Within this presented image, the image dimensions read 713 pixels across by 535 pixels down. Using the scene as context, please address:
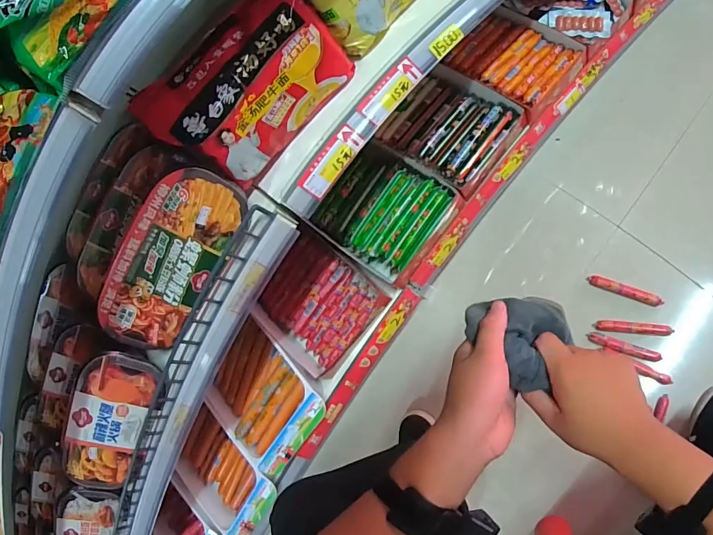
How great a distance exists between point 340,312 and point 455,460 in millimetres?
519

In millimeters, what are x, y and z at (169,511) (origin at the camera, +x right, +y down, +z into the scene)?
(-564, 600, 978)

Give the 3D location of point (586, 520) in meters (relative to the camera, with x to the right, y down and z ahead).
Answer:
(0.441, 0.512, 0.678)

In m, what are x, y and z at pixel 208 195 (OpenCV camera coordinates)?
(-0.174, -0.085, 0.477)

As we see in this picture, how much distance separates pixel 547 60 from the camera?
745mm

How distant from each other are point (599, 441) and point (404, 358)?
2.105 ft

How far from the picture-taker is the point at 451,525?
0.308 m

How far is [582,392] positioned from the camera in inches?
12.29

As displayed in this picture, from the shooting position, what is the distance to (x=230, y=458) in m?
0.890

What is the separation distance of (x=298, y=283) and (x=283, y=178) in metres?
0.374

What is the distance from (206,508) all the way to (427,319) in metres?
0.665

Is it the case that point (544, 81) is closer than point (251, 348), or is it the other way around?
point (544, 81)

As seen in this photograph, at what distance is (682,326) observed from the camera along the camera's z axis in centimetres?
75.6

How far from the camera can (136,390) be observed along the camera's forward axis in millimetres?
513

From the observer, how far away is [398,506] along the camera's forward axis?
1.044 feet

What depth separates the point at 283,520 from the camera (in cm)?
43.6

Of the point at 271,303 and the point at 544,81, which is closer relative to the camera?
the point at 544,81

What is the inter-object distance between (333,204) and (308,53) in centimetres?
42.3

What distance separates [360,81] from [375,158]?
13.16 inches

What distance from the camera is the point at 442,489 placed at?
1.049 ft
